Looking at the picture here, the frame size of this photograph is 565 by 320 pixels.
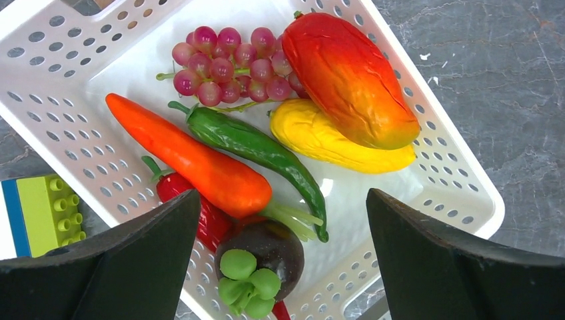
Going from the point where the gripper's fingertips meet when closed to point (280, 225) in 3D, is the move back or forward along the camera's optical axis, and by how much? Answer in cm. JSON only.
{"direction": "forward", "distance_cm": 6.5}

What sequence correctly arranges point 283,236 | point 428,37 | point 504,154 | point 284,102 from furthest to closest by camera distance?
point 504,154 → point 428,37 → point 284,102 → point 283,236

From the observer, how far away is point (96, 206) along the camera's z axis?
165 millimetres

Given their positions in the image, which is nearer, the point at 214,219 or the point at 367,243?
the point at 214,219

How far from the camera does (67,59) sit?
0.197 meters

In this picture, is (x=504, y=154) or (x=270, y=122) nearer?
(x=270, y=122)

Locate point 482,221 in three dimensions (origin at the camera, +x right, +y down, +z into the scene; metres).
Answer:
(0.142, 0.044, 0.207)

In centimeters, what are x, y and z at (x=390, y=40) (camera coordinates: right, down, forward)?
(6.5, -7.6, 18.1)

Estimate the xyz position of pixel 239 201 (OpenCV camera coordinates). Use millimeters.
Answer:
(-36, 31, 219)

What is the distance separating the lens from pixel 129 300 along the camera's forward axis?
8.2 centimetres

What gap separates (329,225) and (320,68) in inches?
5.99

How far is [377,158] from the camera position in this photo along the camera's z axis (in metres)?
0.225

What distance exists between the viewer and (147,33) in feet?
0.764

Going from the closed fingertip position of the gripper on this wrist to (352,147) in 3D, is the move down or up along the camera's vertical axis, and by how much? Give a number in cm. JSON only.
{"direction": "up", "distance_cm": 2.9}

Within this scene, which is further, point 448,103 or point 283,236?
point 448,103

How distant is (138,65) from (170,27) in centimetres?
4.0

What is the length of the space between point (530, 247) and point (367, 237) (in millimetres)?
191

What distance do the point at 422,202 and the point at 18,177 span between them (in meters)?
0.348

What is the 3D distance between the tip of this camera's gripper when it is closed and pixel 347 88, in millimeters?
78

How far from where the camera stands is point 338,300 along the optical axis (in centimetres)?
23.9

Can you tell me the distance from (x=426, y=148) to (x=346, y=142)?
0.223 feet

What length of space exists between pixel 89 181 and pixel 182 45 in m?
0.116

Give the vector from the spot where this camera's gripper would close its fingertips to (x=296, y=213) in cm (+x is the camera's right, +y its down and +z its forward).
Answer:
(0.9, 2.5, 9.0)

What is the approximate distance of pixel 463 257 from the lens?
0.069 m

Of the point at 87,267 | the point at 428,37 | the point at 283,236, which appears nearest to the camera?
the point at 87,267

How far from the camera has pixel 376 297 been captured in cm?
29.0

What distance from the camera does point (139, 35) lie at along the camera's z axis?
22.9cm
